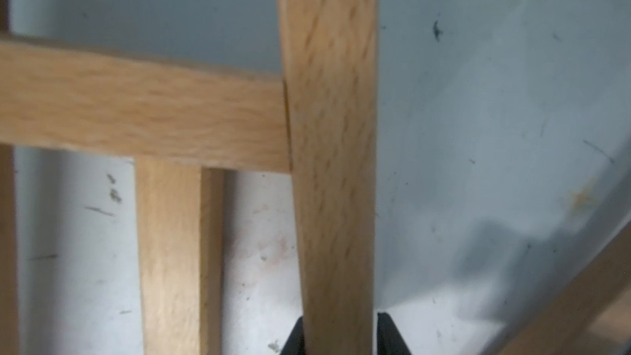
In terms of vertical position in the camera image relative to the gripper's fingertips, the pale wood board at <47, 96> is further up.
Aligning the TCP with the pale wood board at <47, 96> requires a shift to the left.
